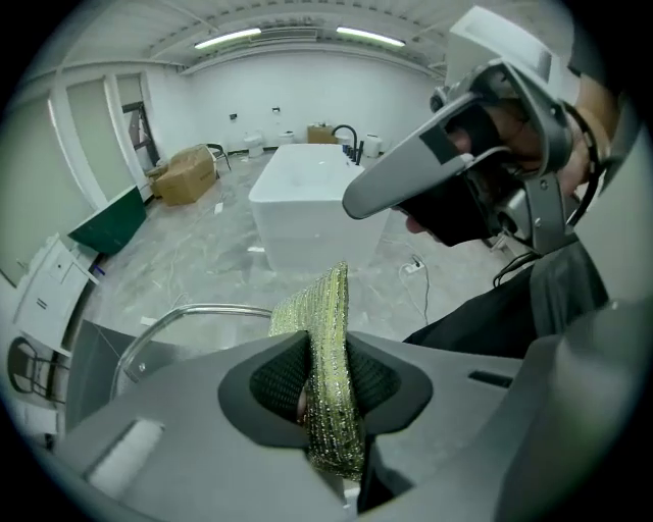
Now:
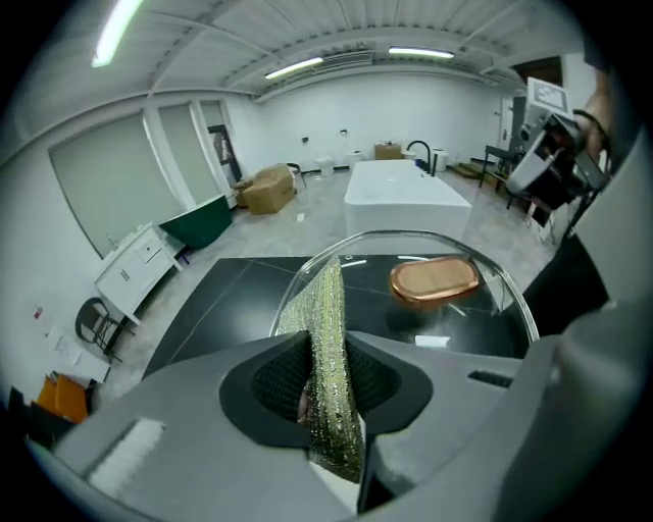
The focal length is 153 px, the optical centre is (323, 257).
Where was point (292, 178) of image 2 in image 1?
[212, 161]
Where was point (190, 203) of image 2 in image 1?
[100, 200]
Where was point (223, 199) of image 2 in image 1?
[136, 191]
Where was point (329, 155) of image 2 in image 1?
[258, 134]
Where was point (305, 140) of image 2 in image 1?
[233, 117]
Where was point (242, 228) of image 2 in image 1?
[157, 224]
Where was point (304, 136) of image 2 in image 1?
[233, 112]
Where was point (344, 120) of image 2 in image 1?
[280, 98]
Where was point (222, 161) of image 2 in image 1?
[138, 144]
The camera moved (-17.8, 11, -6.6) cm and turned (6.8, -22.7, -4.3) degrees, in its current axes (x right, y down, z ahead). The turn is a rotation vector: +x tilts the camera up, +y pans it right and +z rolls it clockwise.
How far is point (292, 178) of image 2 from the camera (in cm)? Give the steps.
Match in image 1: (212, 161)
Lens distortion: too large to triangulate
Depth by eye: about 273.4 cm
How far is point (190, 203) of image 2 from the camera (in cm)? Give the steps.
Match in image 1: (100, 200)
Lens distortion: too large to triangulate
Depth by eye: about 219.4 cm
